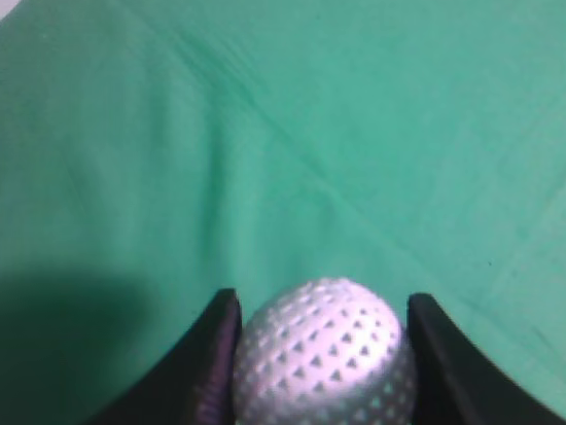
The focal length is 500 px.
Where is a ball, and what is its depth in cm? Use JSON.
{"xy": [326, 378], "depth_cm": 9.3}
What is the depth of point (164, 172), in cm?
28.7
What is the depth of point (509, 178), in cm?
27.0
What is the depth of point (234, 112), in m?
0.292
